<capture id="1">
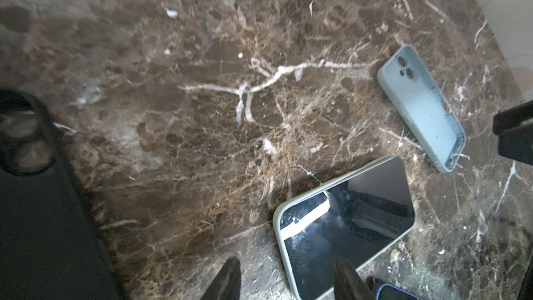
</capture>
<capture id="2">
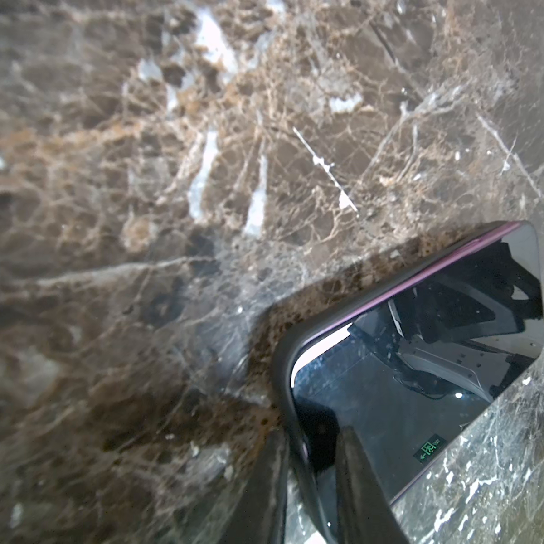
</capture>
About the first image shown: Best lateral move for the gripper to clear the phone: left.
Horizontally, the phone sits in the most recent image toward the right.
